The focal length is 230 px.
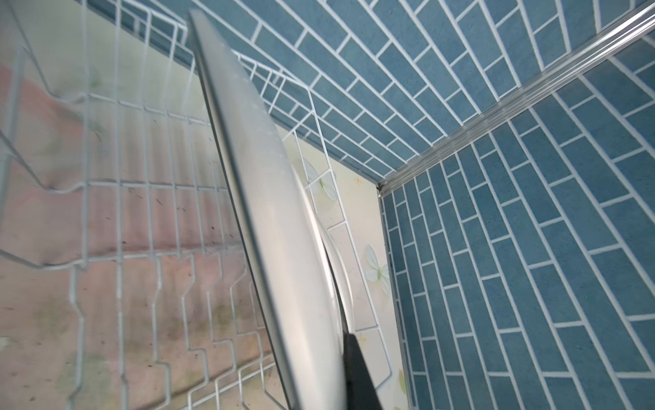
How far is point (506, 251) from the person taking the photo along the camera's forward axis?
1.504 feet

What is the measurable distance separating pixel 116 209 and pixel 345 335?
0.314 m

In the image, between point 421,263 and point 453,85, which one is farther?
point 421,263

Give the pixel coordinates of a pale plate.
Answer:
(283, 230)

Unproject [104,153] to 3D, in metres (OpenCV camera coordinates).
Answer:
(-0.276, -0.070, 0.279)

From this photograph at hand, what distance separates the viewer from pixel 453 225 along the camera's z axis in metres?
0.556

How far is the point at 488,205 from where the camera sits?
508 millimetres

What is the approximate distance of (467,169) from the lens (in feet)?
1.870

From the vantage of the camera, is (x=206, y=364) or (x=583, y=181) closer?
(x=206, y=364)

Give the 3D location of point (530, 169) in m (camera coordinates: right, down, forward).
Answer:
(0.402, -0.087, 0.470)

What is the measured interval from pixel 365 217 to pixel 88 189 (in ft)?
1.618

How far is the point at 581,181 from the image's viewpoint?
0.409 m

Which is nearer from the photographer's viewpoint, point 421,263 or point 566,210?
point 566,210

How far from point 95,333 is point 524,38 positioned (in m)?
0.734

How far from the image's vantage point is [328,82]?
0.470m

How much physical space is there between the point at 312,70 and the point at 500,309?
56.1cm

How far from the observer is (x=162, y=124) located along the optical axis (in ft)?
1.115

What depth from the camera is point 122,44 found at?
345mm
